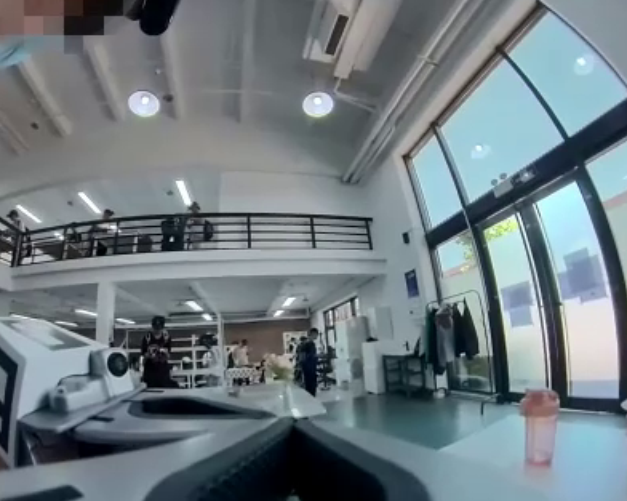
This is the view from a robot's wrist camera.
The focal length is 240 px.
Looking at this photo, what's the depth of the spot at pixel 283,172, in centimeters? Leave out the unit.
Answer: 523.1
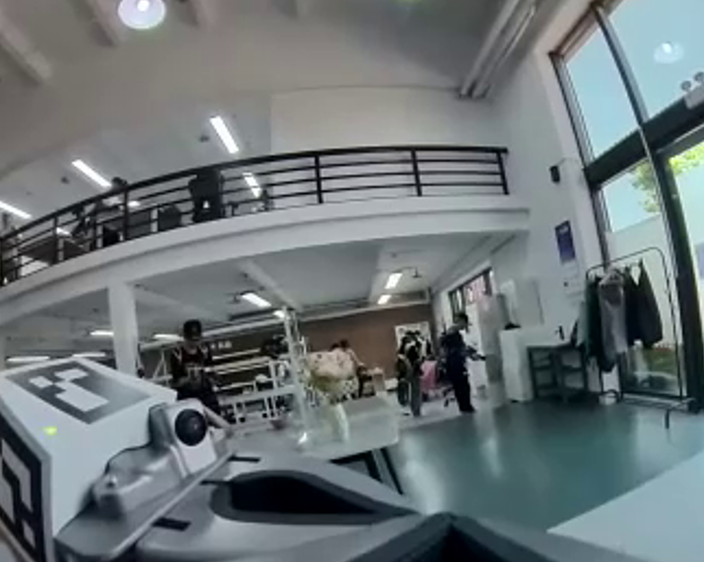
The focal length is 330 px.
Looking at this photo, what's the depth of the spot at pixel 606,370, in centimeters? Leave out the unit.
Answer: 239.4
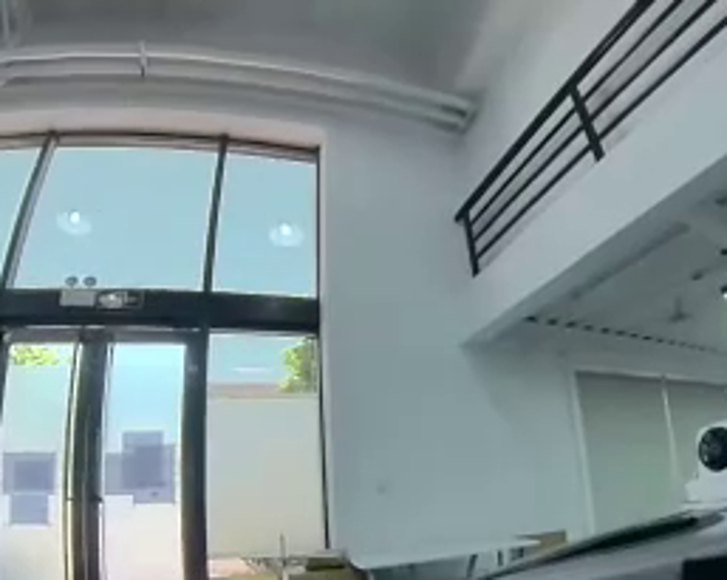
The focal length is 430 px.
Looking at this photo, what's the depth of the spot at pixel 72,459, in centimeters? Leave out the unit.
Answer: 249.6
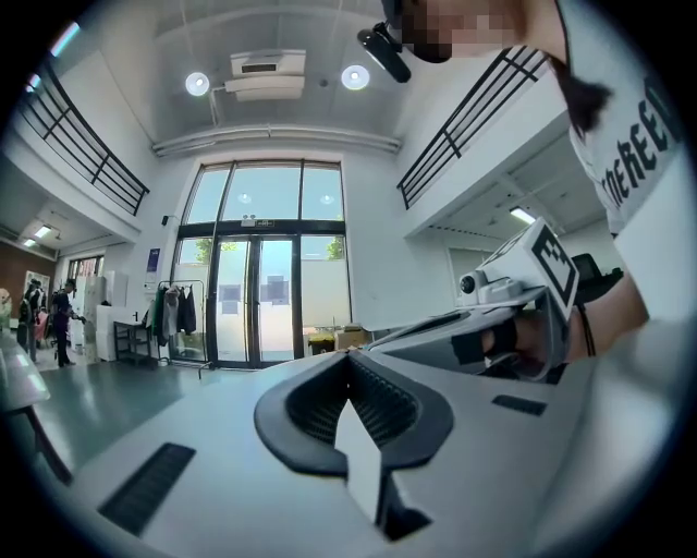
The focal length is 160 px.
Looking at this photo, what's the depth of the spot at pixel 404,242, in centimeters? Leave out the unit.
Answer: 313.1
